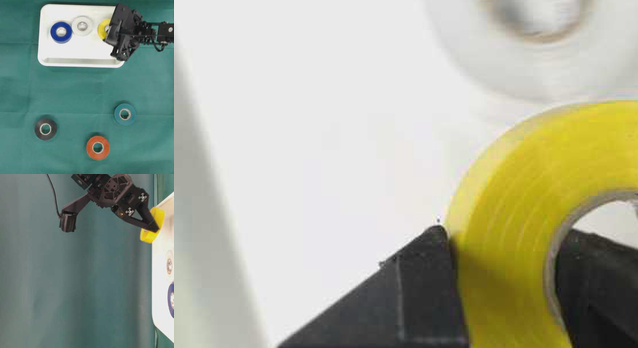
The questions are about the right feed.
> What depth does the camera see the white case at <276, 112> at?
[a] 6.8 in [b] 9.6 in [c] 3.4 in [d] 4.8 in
b
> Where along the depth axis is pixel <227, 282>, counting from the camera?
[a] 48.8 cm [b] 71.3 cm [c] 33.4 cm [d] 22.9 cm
d
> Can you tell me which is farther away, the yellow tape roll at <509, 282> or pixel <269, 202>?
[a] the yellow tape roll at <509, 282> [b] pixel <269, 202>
b
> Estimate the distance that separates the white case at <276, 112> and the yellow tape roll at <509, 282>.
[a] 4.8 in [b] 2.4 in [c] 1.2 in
a
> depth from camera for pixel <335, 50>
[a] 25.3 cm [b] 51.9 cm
a
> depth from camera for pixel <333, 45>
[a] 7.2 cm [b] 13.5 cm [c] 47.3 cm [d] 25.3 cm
d
